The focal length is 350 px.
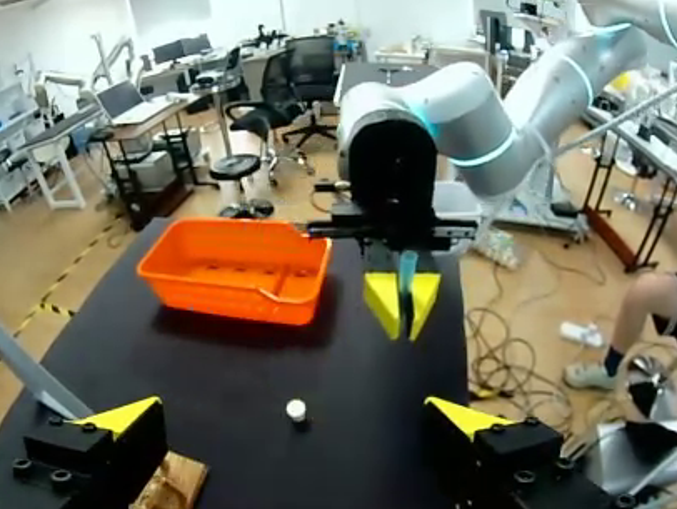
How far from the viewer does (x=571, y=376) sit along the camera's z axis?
1.180 meters

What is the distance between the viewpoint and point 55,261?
1944 mm

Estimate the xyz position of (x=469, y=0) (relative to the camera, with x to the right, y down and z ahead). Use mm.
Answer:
(1876, -3386, 3627)

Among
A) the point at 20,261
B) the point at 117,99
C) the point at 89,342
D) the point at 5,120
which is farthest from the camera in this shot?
the point at 5,120

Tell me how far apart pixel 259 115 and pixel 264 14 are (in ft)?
11.025

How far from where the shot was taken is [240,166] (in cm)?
195.6

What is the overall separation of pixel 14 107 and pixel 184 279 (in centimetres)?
485.8

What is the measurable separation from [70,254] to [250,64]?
2.633m

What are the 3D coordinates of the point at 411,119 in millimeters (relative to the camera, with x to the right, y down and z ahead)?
(56, -100, 247)

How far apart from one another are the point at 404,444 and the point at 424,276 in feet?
0.802

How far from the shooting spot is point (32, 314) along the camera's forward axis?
5.034ft

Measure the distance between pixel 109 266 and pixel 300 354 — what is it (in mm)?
1939

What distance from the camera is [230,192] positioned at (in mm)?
2454

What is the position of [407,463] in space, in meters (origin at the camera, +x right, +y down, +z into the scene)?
(0.088, 0.238, 0.356)

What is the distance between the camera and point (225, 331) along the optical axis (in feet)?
1.686

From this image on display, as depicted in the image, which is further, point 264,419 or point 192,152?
point 192,152

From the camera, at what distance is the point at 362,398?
16.82 inches

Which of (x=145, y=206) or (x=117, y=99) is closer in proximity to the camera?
(x=117, y=99)

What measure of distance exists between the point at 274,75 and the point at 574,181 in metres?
2.569

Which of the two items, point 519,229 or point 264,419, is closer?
point 264,419

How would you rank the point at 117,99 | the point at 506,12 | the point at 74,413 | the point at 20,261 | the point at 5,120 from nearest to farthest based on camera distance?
the point at 74,413
the point at 117,99
the point at 20,261
the point at 5,120
the point at 506,12

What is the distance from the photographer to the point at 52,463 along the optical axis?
0.052m

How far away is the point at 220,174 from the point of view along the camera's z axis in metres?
1.898
